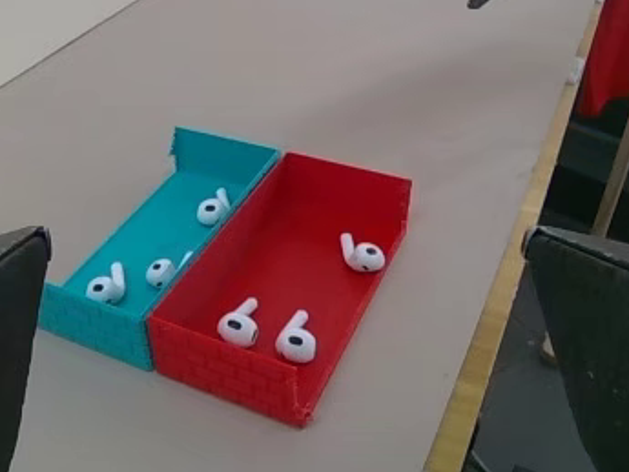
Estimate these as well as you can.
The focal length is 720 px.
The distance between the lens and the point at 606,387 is 89mm.
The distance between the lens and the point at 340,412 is 300mm.
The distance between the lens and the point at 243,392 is 294mm.
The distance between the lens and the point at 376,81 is 524mm.
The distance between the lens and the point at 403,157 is 447mm.
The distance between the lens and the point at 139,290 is 346mm.
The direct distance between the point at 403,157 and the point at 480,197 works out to 55mm.
